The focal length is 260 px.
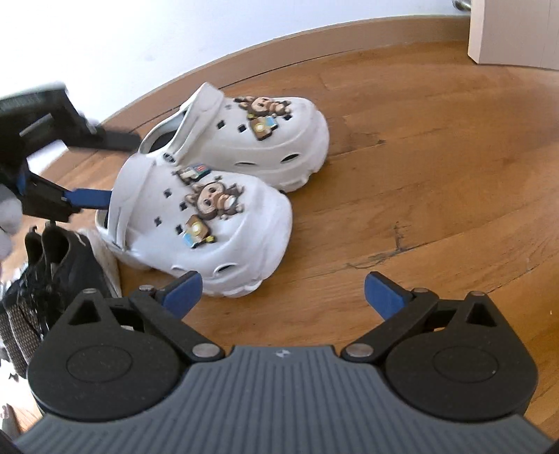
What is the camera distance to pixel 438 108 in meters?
0.257

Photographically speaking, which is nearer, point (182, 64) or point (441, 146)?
point (441, 146)

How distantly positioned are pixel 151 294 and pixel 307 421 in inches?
2.80

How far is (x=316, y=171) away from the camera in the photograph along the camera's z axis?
0.257 meters

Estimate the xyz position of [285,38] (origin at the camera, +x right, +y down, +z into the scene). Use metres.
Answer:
(0.003, -0.278, 0.339)

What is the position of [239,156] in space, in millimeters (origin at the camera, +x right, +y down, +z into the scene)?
(-41, -53, 232)

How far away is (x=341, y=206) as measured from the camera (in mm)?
247

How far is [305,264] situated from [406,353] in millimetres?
180

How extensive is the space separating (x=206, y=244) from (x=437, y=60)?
0.416 metres

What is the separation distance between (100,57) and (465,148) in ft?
1.819

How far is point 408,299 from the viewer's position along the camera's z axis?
0.085 m

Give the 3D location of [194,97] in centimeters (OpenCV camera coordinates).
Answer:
(-8.6, -11.4, 22.2)

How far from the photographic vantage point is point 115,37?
0.907 feet

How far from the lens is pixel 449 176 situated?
22.3 centimetres

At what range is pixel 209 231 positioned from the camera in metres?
0.191

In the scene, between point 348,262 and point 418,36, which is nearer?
point 348,262

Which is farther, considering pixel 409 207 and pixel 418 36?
pixel 418 36

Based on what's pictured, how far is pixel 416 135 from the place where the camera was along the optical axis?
25.3cm

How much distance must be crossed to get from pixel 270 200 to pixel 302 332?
4.50 inches

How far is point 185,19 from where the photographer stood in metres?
0.288

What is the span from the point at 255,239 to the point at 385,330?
0.142 meters
